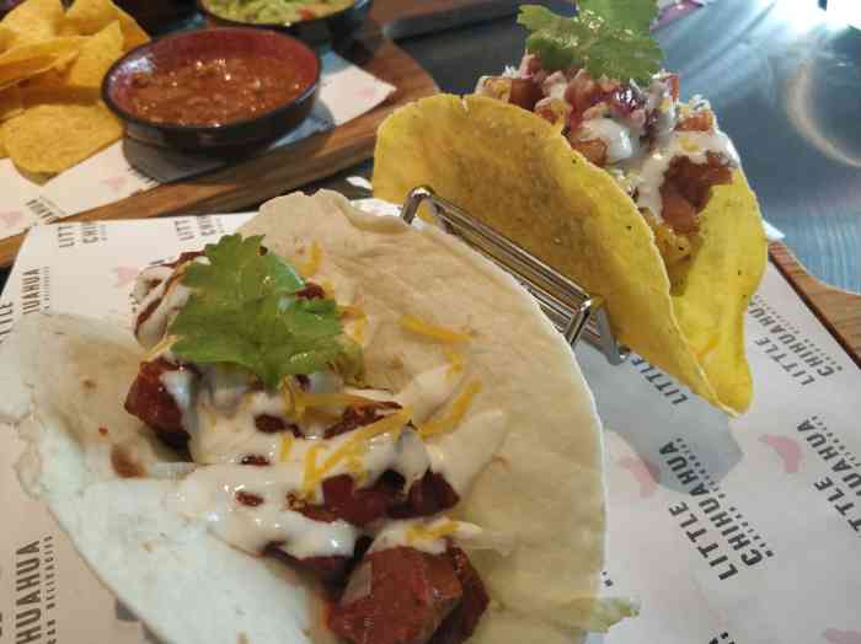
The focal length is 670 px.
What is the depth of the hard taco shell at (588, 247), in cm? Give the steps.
Endpoints: (376, 138), (750, 372)
Physical size ~ 13.8 cm
Apparent size = sqrt((750 - 376)**2 + (372 - 138)**2) = 441 px
Depth = focal length * physical size / apparent size = 670 * 13.8 / 441 = 21.0 cm
